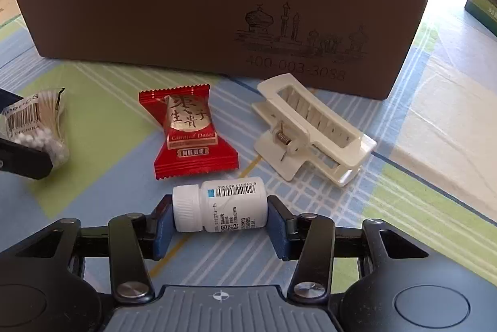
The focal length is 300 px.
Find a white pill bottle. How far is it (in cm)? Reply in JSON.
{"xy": [220, 209], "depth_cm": 11.8}
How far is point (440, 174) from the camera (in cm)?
15.6
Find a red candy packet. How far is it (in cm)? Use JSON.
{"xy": [190, 132], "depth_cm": 16.3}
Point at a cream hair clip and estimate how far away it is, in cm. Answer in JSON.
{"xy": [309, 130], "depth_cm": 15.9}
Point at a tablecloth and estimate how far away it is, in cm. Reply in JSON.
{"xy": [434, 174], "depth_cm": 15.7}
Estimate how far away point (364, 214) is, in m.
0.147
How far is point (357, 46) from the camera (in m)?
0.174
